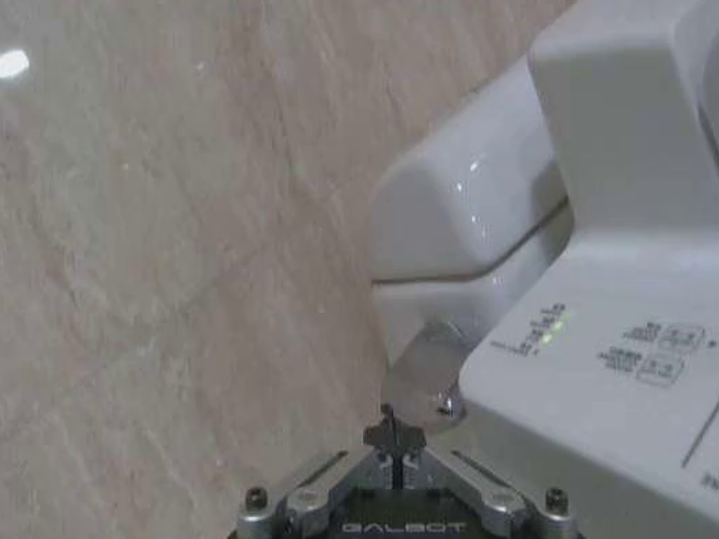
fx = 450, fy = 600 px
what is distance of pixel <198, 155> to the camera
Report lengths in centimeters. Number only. 36.2
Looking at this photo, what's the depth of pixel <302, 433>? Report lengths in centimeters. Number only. 38.3
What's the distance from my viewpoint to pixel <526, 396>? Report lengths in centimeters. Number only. 16.3
